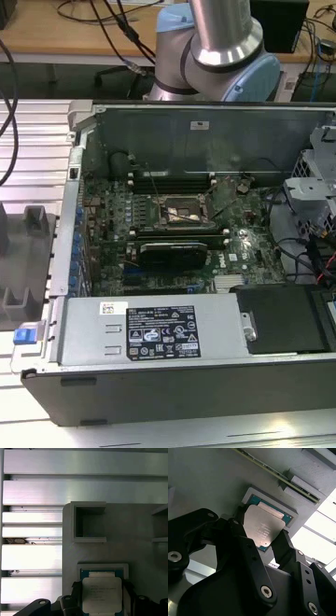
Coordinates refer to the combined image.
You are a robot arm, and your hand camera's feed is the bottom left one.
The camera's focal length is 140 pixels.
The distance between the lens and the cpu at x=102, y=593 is 14.1 cm.
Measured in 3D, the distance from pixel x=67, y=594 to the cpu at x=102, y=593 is 4.5 cm.
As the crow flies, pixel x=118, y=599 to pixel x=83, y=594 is 3.7 cm.
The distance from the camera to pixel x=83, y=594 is 14.2 cm.
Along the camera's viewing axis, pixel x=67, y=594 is 16.2 cm out.
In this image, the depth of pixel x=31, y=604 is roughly 10.0 cm.
